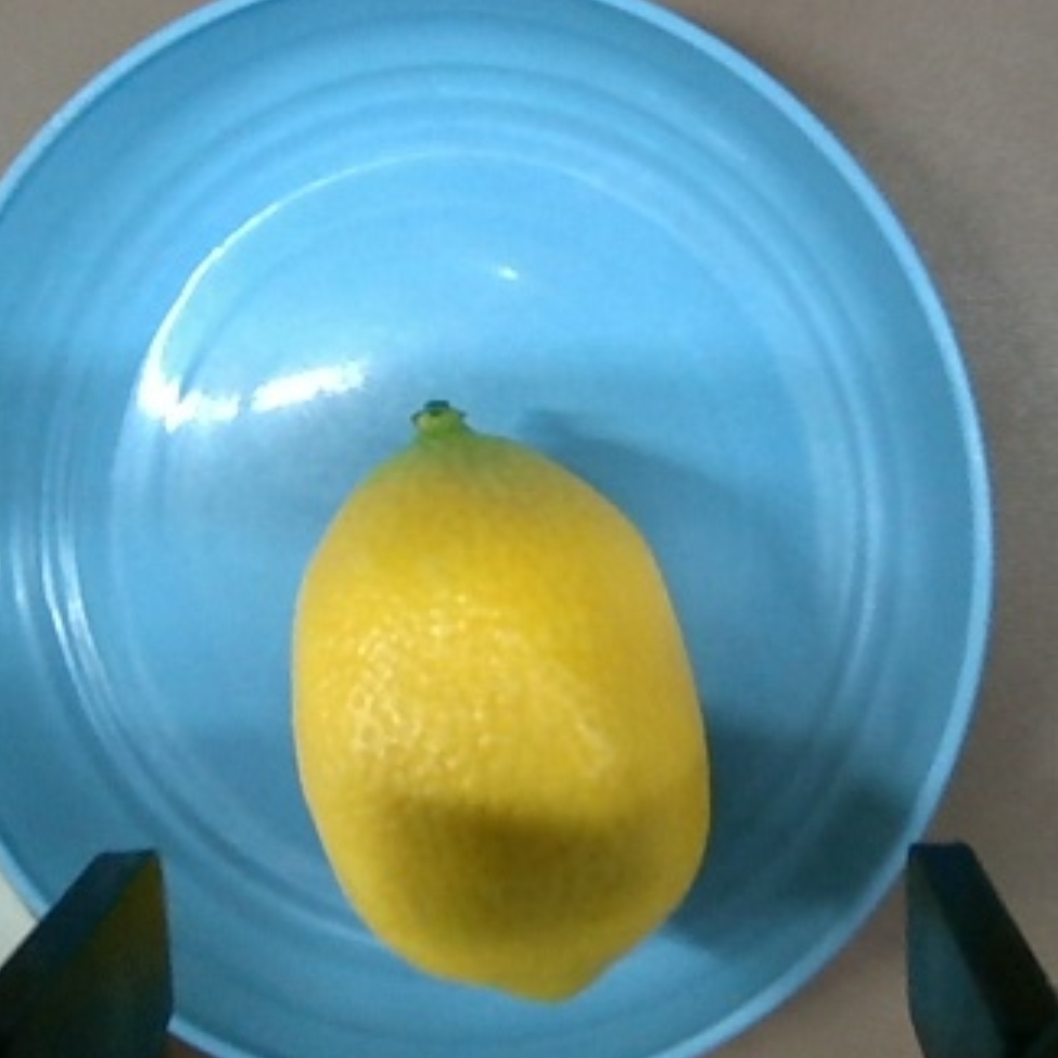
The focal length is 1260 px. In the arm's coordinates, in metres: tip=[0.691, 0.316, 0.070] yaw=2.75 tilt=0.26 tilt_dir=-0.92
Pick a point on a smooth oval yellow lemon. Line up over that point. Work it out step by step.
Smooth oval yellow lemon: at (502, 717)
Spot straight below the gripper: (555, 844)
Offset right in the picture ≈ -0.006 m
Offset up in the picture ≈ 0.018 m
Picture right, in the arm's axes = (cos(yaw), sin(yaw)) = (cos(2.75), sin(2.75)) = (-0.924, 0.382)
Picture up, in the arm's axes = (-sin(yaw), cos(yaw)) = (-0.382, -0.924)
Move = offset right × picture right + offset up × picture up = -0.006 × (-0.924, 0.382) + 0.018 × (-0.382, -0.924) = (-0.001, -0.019) m
New position = tip + move = (0.691, 0.316) + (-0.001, -0.019) = (0.690, 0.297) m
Length of the move = √((-0.001)² + (-0.019)²) = 0.019 m
Lined up to begin with (within 0.02 m)? 0.019 < 0.02, so yes
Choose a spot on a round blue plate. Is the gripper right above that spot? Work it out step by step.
Round blue plate: at (66, 405)
Spot straight below the gripper: (555, 844)
Offset right in the picture ≈ -0.110 m
Offset up in the picture ≈ 0.062 m
Picture right, in the arm's axes = (cos(yaw), sin(yaw)) = (cos(2.75), sin(2.75)) = (-0.924, 0.382)
Picture up, in the arm's axes = (-sin(yaw), cos(yaw)) = (-0.382, -0.924)
Move = offset right × picture right + offset up × picture up = -0.110 × (-0.924, 0.382) + 0.062 × (-0.382, -0.924) = (0.078, -0.099) m
New position = tip + move = (0.691, 0.316) + (0.078, -0.099) = (0.769, 0.217) m
Length of the move = √(0.078² + (-0.099)²) = 0.126 m
Lined up (within 0.02 m)? 0.126 ≥ 0.02, so no
